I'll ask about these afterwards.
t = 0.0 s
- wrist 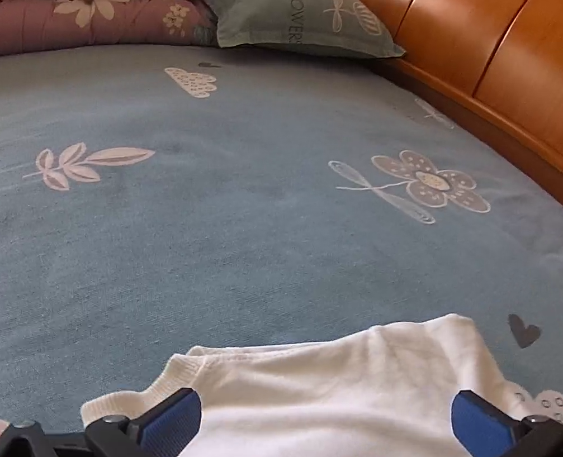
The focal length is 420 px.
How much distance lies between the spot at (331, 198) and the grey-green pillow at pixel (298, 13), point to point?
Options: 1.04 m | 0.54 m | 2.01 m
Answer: 0.54 m
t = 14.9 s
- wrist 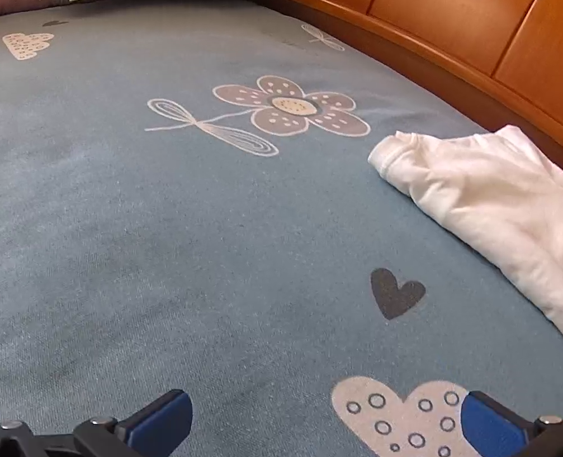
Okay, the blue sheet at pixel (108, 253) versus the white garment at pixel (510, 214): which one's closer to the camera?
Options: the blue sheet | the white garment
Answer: the blue sheet
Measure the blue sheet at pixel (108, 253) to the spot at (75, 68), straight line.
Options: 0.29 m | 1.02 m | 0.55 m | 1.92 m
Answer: 0.29 m
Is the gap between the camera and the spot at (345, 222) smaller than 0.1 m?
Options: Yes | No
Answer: No
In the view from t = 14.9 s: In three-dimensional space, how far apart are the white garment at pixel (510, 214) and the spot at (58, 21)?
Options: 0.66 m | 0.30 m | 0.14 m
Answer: 0.66 m
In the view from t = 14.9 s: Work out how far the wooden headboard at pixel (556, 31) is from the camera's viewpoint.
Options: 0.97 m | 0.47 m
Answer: 0.47 m
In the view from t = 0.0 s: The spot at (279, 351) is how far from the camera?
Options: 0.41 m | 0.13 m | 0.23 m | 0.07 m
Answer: 0.23 m
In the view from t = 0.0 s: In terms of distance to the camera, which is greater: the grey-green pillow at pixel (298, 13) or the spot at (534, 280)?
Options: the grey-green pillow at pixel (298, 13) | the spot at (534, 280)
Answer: the grey-green pillow at pixel (298, 13)
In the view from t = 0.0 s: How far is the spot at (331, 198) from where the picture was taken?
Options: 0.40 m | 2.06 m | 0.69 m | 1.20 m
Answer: 0.40 m
